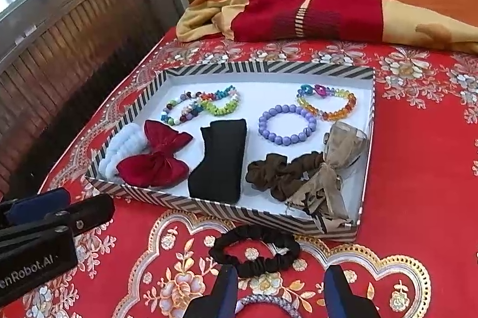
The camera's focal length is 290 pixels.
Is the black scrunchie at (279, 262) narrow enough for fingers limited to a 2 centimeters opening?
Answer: no
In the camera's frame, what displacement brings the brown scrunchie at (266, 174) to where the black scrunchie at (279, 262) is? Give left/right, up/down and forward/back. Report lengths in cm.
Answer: right by 1.2 / down by 7.7 / back by 3.0
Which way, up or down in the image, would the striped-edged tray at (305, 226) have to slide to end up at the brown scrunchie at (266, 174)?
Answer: up
